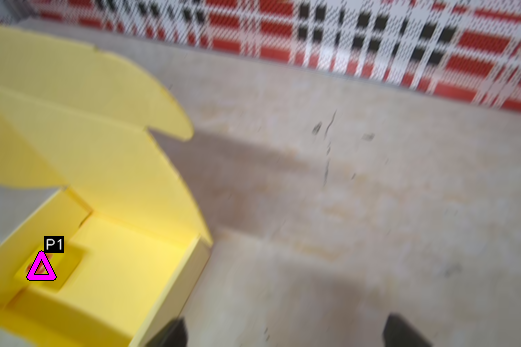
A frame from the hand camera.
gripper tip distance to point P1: 238 mm.
